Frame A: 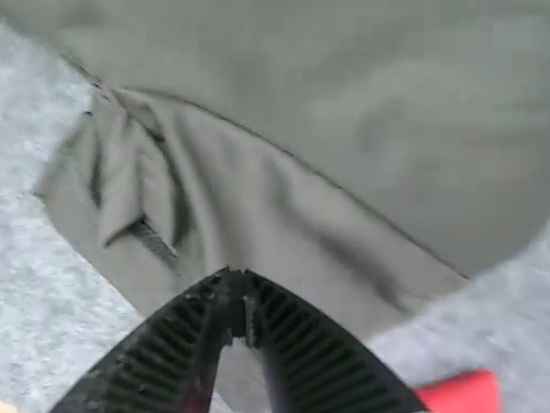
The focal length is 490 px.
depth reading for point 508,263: 183 mm
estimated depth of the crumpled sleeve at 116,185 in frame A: 167 mm
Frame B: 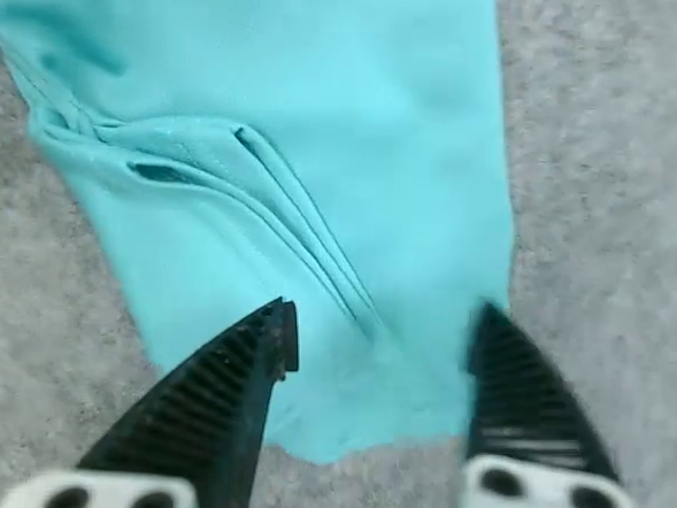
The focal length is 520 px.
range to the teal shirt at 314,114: 178 mm
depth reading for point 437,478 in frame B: 249 mm
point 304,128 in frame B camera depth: 180 mm
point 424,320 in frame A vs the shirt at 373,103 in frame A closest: the shirt at 373,103 in frame A
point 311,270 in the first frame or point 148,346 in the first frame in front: point 148,346 in the first frame
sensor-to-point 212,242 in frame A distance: 175 mm
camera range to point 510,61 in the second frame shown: 177 mm
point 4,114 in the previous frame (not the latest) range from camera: 158 mm
